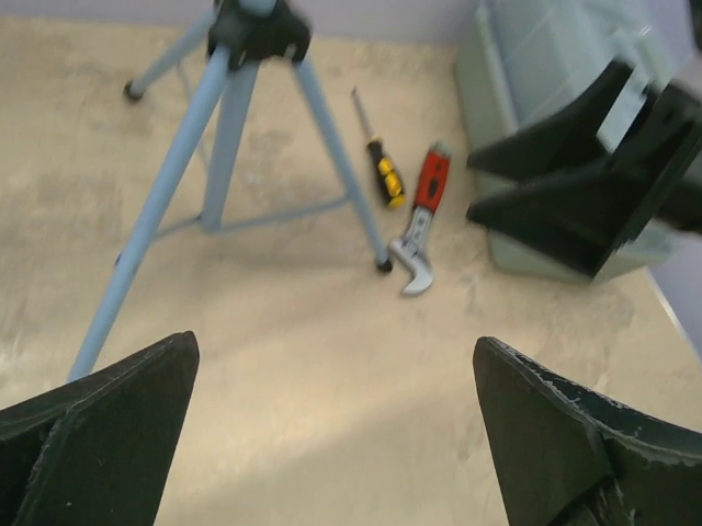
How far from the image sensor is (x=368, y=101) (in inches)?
26.43

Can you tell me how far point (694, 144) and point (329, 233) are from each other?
0.378m

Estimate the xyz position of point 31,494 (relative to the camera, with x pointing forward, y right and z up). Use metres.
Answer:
(0.073, -0.049, -0.036)

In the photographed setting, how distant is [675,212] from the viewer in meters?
0.279

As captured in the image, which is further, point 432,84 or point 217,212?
point 432,84

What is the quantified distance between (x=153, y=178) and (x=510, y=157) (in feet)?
1.176

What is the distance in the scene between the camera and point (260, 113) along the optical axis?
23.24 inches

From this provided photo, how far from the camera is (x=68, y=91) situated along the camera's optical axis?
19.98 inches

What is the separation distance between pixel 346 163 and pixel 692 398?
0.607 metres

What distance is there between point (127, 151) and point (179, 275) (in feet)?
0.500

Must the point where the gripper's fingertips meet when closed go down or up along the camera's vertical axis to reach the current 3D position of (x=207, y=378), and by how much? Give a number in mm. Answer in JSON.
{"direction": "down", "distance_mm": 79}

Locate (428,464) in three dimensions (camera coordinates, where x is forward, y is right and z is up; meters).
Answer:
(0.466, 0.077, -0.200)

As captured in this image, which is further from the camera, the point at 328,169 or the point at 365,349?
the point at 328,169

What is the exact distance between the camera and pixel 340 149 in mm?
367

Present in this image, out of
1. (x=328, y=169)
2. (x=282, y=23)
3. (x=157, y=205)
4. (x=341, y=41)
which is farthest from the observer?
(x=341, y=41)

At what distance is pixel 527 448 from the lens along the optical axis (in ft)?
0.330

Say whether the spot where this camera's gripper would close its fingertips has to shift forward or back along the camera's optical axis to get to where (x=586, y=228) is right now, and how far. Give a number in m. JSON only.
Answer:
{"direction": "forward", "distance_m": 0.116}

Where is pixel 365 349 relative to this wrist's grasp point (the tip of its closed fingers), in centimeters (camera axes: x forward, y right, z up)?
(34.9, 2.1, -6.5)

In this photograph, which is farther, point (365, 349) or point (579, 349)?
point (579, 349)

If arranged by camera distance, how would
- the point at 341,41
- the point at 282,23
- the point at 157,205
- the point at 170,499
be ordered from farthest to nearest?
1. the point at 341,41
2. the point at 170,499
3. the point at 157,205
4. the point at 282,23

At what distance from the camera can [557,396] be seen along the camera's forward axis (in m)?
0.093

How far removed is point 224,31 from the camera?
9.97 inches

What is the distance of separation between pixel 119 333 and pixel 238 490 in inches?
6.73

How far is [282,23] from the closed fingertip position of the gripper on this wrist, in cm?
20.1

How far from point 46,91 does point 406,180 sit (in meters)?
0.421

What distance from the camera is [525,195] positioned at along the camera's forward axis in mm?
267

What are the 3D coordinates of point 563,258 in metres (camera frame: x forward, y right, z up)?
(0.272, 0.123, 0.003)
